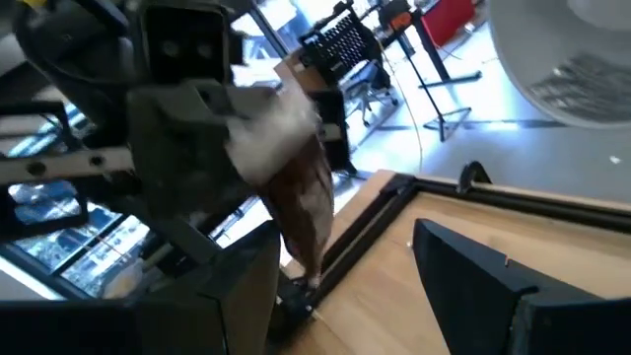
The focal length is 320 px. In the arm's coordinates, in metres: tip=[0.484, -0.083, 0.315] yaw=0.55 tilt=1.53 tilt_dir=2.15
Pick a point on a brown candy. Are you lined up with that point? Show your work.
Brown candy: pixel (300, 201)
Going straight down, the gripper lands: below the picture
Gap right in the picture ~ -0.011 m
Gap up in the picture ~ 0.005 m
Picture right, in the arm's axes = (cos(yaw), sin(yaw)) = (cos(0.55), sin(0.55)) = (0.853, 0.523)
Picture up, in the arm's axes = (-sin(yaw), cos(yaw)) = (-0.523, 0.853)
Move = gap right * picture right + gap up * picture up = -0.011 * (0.853, 0.523) + 0.005 * (-0.523, 0.853) = (-0.012, -0.001) m
Target = tip + move = (0.484, -0.083) + (-0.012, -0.001) = (0.472, -0.084) m
Distance to move = sqrt((-0.012)**2 + (-0.001)**2) = 0.012 m
Lined up (within 0.02 m)? 0.012 < 0.02, so yes
